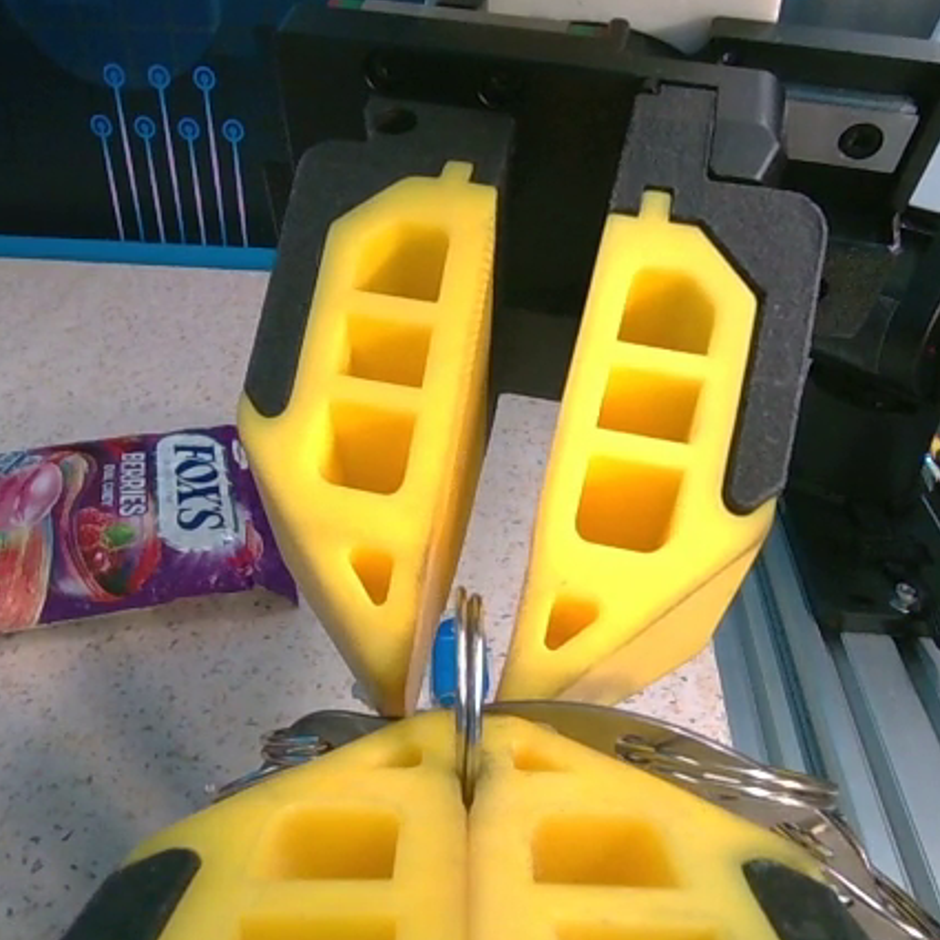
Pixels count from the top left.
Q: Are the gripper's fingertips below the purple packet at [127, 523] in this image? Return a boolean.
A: True
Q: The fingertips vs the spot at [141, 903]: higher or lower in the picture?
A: Higher
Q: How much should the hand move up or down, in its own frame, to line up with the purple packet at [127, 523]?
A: 120 mm down
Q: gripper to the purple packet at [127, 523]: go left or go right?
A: left
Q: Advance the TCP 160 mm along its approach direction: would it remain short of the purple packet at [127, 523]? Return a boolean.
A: True
